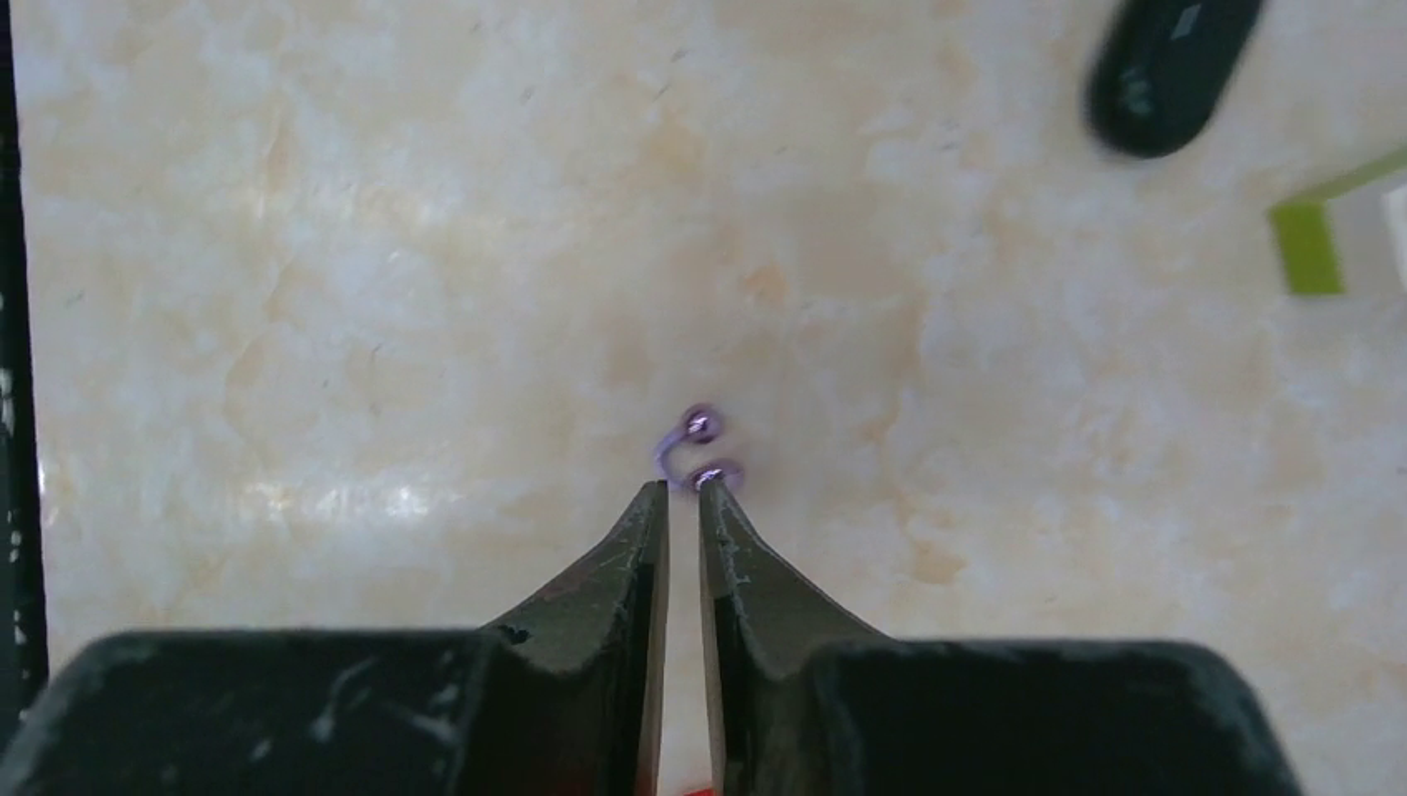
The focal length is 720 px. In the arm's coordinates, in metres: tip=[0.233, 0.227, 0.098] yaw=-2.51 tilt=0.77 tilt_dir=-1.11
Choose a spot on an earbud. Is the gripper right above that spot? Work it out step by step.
Earbud: pixel (701, 423)
Going straight down, the gripper lands at: (648, 439)
Offset right in the image ≈ 0.017 m
Offset up in the image ≈ 0.005 m
Image right, in the arm's axes = (cos(yaw), sin(yaw)) = (cos(-2.51), sin(-2.51)) = (-0.807, -0.590)
Image up, in the arm's axes = (-sin(yaw), cos(yaw)) = (0.590, -0.807)
Move = offset right · image right + offset up · image up = 0.017 · (-0.807, -0.590) + 0.005 · (0.590, -0.807) = (-0.011, -0.014) m
Target = tip + move = (0.233, 0.227) + (-0.011, -0.014) = (0.222, 0.213) m
Distance to move = √((-0.011)² + (-0.014)²) = 0.018 m
Lined up (within 0.02 m)? 0.018 < 0.02, so yes
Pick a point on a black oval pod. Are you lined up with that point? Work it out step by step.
Black oval pod: pixel (1175, 45)
Going straight down, the gripper lands at: (648, 439)
Offset right in the image ≈ 0.151 m
Offset up in the image ≈ 0.118 m
Image right, in the arm's axes = (cos(yaw), sin(yaw)) = (cos(-2.51), sin(-2.51)) = (-0.807, -0.590)
Image up, in the arm's axes = (-sin(yaw), cos(yaw)) = (0.590, -0.807)
Move = offset right · image right + offset up · image up = 0.151 · (-0.807, -0.590) + 0.118 · (0.590, -0.807) = (-0.052, -0.184) m
Target = tip + move = (0.233, 0.227) + (-0.052, -0.184) = (0.181, 0.043) m
Distance to move = √((-0.052)² + (-0.184)²) = 0.191 m
Lined up (within 0.02 m)? 0.191 ≥ 0.02, so no
